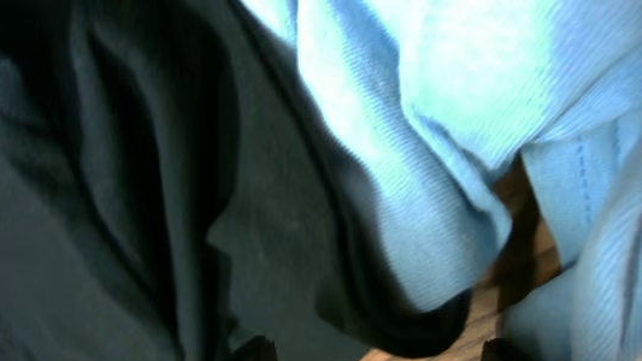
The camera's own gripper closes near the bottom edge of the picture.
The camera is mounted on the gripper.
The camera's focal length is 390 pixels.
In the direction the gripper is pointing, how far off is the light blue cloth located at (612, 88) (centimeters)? 0.6 centimeters.
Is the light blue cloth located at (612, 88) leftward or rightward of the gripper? Right.
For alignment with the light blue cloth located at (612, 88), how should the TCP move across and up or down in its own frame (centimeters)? 4.5 centimeters right / 6.2 centimeters up.
